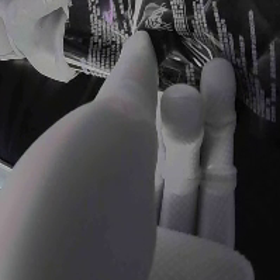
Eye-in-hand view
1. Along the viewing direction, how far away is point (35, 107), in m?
1.421m
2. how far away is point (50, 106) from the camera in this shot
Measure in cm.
147.4cm
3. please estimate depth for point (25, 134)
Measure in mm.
1486mm
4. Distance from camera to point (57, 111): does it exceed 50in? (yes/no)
yes
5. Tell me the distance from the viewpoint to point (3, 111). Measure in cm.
130.5cm
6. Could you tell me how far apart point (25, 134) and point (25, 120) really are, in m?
0.120m
